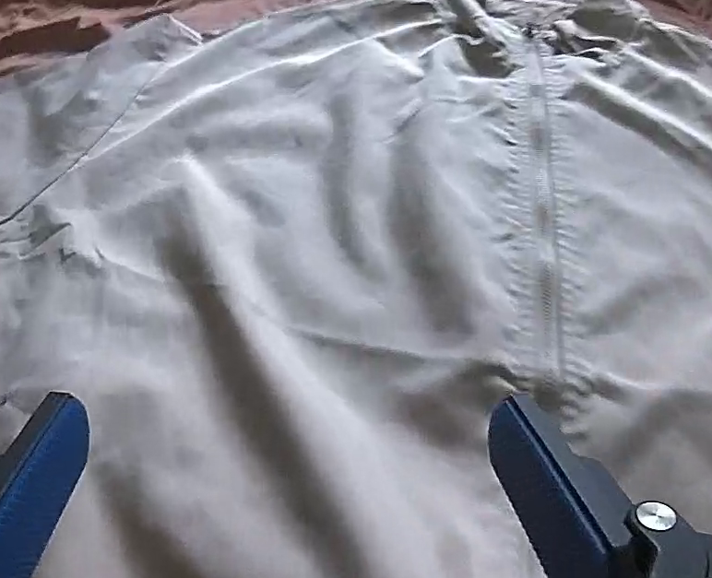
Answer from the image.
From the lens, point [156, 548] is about 21.1 centimetres away.
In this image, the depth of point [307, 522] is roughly 21.8 centimetres.
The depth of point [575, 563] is 7.4 centimetres.
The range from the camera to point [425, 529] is 21.7 centimetres.
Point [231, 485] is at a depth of 22.9 centimetres.
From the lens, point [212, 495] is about 22.5 centimetres away.
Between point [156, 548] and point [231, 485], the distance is 4.2 centimetres.
